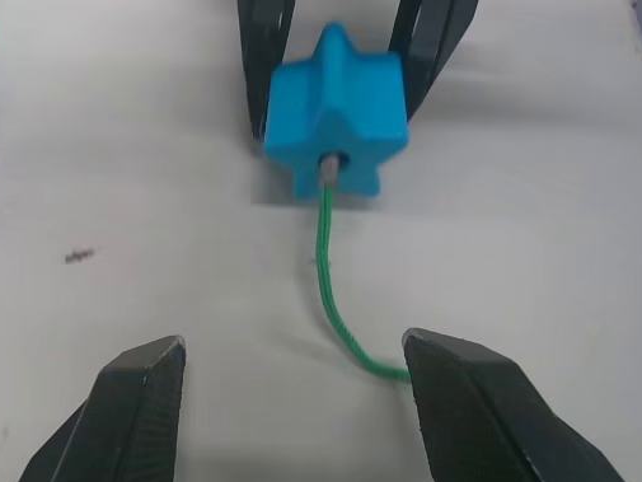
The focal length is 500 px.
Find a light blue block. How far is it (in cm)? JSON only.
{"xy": [336, 102], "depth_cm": 10.5}
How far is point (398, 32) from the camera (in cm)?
12.6
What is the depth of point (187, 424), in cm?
10.5
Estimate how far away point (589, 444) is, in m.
0.06
